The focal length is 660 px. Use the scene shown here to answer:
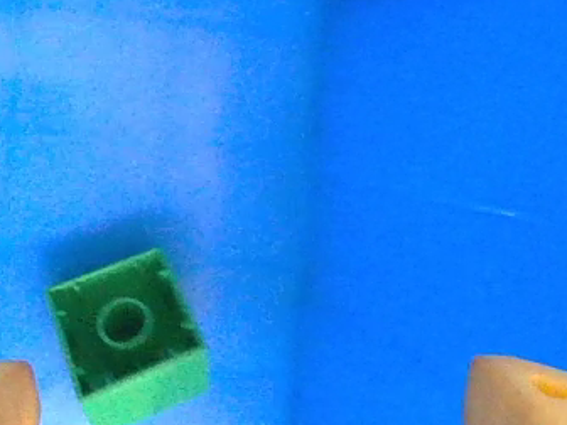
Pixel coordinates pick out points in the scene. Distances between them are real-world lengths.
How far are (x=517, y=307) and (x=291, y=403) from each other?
0.097 metres

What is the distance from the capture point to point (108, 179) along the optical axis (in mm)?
177

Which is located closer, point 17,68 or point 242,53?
point 17,68

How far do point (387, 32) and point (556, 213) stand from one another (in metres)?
0.066

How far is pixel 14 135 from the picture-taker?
16.7 cm

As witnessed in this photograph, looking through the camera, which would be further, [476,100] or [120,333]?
[120,333]

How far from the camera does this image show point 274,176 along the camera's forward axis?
193 millimetres

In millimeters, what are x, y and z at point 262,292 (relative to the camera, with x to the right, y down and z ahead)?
(-6, 23, 197)

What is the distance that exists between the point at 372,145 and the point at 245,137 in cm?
3.9

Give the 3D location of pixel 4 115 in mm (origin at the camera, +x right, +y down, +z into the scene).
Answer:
(-72, -25, 165)

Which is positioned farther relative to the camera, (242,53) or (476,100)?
(242,53)

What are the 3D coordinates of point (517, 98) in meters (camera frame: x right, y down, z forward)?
(0.043, -0.021, 0.123)

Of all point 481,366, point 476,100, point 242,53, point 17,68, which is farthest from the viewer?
point 242,53

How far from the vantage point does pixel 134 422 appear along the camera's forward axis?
0.171m

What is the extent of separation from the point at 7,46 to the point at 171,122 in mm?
47

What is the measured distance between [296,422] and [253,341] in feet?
0.089

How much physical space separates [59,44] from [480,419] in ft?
0.438

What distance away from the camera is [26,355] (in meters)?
0.176

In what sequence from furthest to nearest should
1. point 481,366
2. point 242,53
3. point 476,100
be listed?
point 242,53 > point 476,100 > point 481,366

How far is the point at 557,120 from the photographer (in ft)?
0.376

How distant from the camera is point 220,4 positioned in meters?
0.180

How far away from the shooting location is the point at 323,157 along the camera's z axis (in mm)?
190

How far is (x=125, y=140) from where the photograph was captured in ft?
0.581
